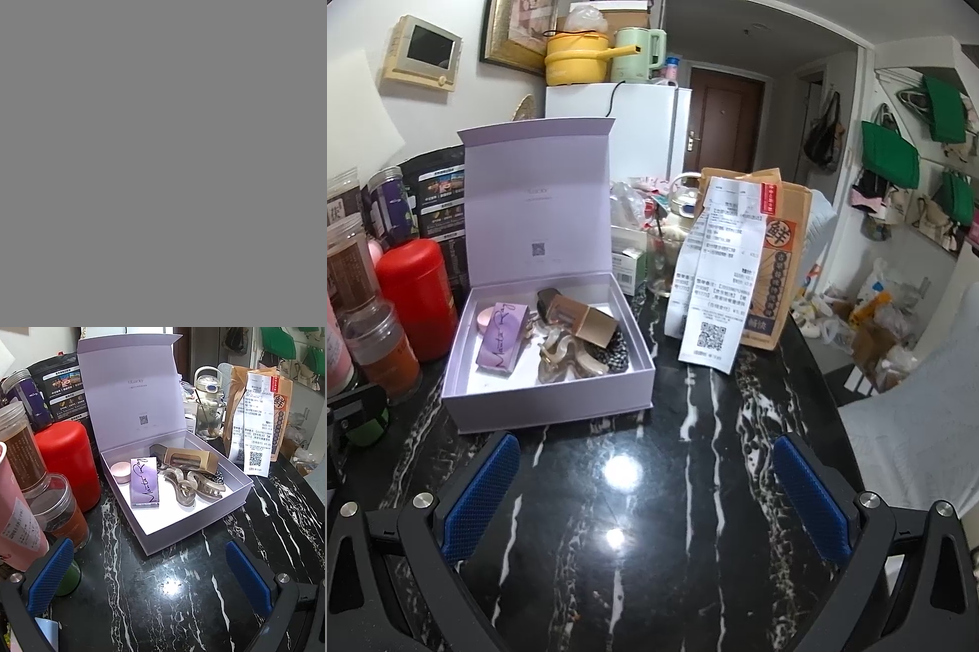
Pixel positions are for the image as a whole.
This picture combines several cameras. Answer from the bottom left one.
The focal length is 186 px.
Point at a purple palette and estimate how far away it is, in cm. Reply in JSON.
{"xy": [144, 483], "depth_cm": 33.8}
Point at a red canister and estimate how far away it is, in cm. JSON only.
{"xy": [70, 465], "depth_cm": 25.9}
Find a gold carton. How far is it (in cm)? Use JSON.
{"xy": [191, 460], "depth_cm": 33.9}
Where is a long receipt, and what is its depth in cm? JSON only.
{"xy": [259, 425], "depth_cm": 35.8}
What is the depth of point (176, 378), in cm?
38.4
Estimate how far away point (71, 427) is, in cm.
26.5
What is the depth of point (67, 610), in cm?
20.2
